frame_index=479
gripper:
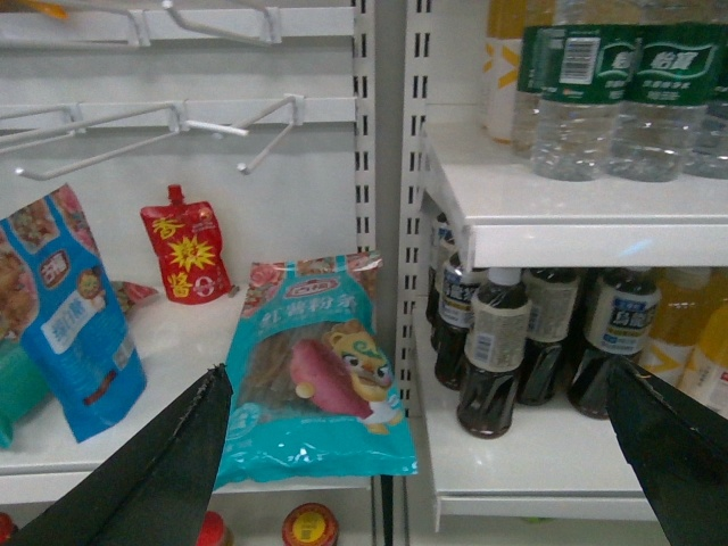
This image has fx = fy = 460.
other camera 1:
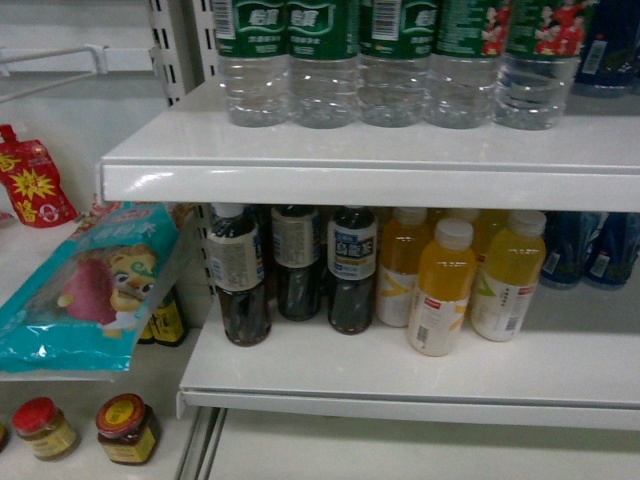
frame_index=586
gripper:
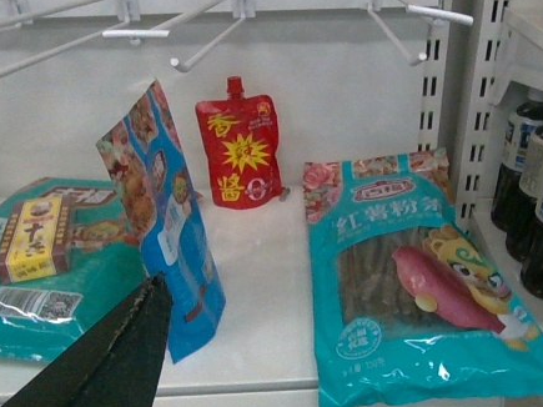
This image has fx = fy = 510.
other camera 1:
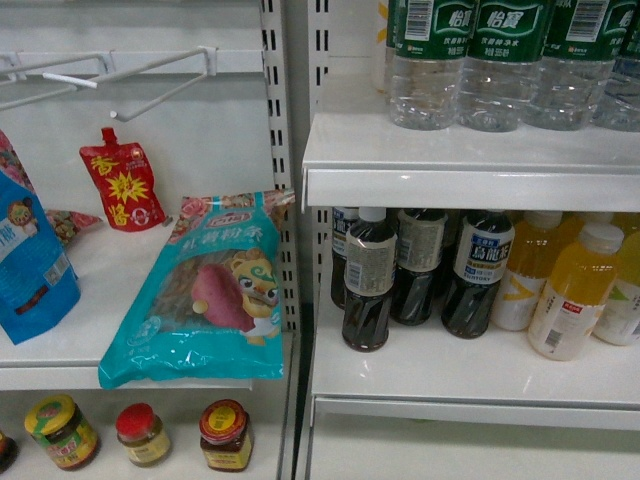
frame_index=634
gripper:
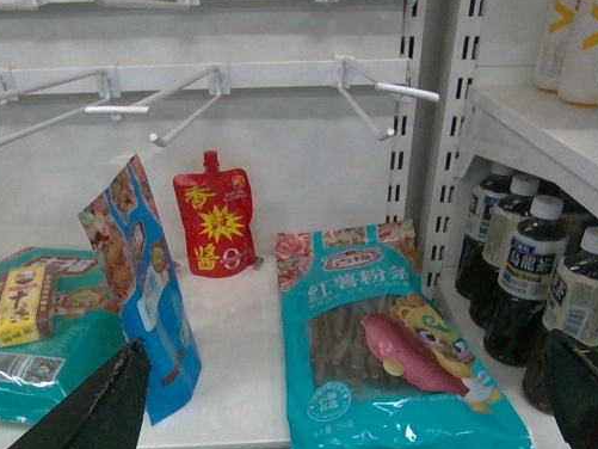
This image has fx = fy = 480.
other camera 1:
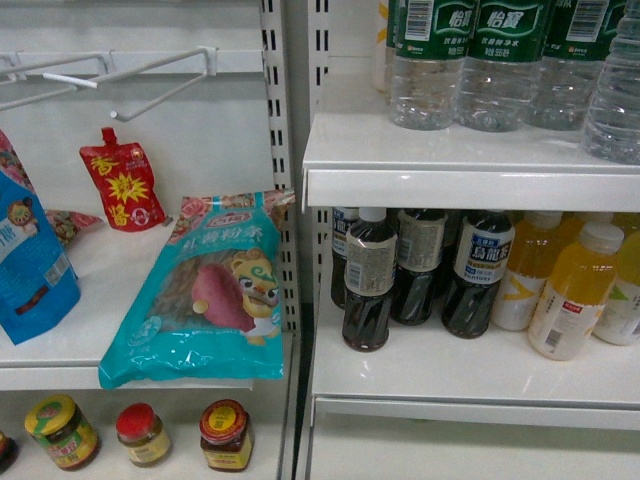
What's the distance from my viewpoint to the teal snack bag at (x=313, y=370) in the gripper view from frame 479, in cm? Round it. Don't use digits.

Forty-eight centimetres

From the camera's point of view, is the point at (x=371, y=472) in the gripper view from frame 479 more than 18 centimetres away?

Yep

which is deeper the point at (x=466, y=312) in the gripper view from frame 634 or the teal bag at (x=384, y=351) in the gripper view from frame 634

The point at (x=466, y=312) in the gripper view from frame 634

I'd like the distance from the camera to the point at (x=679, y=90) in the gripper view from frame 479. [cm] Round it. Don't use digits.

Thirty-five centimetres

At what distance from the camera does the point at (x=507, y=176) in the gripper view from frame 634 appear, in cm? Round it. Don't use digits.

Sixty-four centimetres

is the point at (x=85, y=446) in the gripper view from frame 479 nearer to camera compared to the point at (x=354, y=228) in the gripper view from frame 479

Yep

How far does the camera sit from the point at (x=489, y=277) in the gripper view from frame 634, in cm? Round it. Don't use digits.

Sixty-three centimetres

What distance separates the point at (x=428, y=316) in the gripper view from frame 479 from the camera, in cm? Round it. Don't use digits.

Seventy-three centimetres

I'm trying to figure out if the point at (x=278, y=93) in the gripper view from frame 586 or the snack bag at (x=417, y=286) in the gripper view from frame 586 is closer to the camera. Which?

The snack bag at (x=417, y=286) in the gripper view from frame 586

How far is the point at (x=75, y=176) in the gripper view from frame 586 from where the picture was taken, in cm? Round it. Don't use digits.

Seventy-five centimetres

